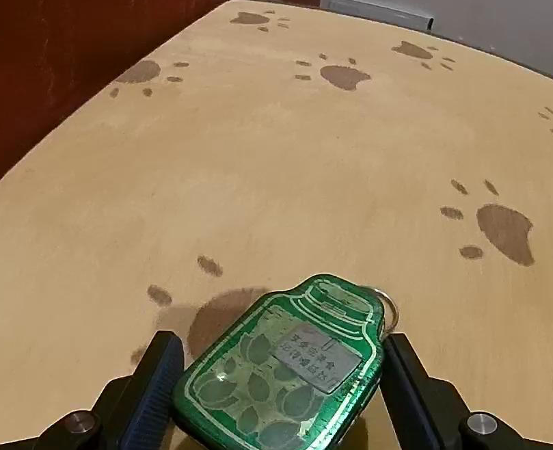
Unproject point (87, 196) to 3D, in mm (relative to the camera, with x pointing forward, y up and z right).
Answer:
(199, 15, -96)

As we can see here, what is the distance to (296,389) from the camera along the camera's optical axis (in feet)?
0.330

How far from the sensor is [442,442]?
0.069 metres

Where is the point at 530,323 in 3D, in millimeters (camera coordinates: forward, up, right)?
(165, -45, 117)

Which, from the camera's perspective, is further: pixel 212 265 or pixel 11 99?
pixel 11 99

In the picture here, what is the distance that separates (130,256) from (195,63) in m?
0.198

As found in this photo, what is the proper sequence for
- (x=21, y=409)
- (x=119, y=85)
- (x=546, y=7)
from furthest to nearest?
(x=546, y=7) → (x=119, y=85) → (x=21, y=409)

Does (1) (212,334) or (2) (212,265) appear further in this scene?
(2) (212,265)

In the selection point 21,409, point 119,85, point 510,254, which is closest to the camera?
point 21,409

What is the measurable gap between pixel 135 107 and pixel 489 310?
0.788ft

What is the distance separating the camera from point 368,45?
0.367 m

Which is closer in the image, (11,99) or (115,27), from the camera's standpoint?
(11,99)

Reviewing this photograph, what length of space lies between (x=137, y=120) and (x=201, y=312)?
14.6cm

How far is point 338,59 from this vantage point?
33.5 cm

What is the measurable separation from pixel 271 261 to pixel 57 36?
0.204 metres

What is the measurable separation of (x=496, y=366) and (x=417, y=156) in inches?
5.45

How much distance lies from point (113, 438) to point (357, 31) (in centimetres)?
41.6

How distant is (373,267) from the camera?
0.183 meters

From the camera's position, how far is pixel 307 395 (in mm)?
100

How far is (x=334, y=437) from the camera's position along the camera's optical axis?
0.093 meters

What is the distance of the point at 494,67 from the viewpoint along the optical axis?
376 millimetres

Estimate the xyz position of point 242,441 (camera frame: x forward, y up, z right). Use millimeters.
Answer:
(91, -51, -8)

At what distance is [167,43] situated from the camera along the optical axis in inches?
13.52
